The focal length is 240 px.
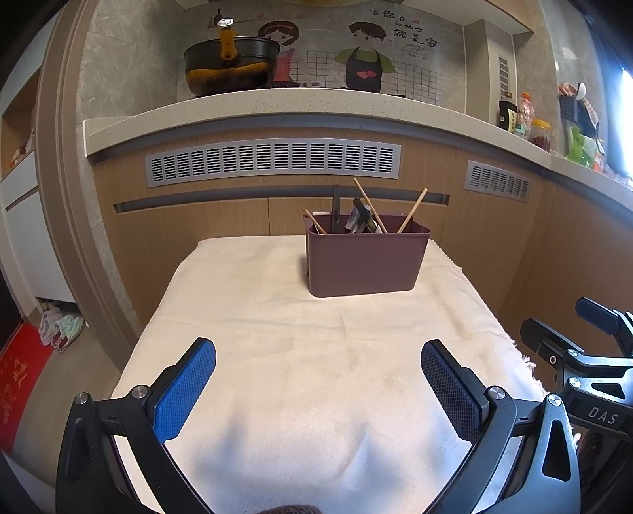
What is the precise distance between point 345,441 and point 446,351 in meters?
0.157

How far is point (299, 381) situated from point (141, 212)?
1.840 ft

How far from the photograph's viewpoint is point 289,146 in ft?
1.497

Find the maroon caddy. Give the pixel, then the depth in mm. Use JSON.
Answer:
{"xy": [366, 263], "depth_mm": 345}

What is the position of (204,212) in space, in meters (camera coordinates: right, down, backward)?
(-0.262, -0.127, -0.513)

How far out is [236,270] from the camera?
1.389 feet

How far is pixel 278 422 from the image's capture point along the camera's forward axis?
197mm

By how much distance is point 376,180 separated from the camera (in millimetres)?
505

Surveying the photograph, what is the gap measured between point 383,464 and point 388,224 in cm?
35.0

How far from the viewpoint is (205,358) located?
0.099m

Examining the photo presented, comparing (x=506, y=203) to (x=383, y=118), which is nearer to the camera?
(x=383, y=118)

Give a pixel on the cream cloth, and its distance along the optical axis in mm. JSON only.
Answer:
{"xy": [317, 356], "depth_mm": 272}

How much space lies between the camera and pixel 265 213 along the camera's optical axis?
0.530 metres

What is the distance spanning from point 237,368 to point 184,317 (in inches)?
4.99

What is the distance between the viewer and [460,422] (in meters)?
0.065

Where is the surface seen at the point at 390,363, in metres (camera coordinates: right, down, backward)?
(0.086, 0.113, -0.262)

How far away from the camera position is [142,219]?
0.500 m

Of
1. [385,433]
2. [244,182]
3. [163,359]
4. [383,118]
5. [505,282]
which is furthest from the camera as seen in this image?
[505,282]

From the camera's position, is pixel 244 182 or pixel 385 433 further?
pixel 244 182
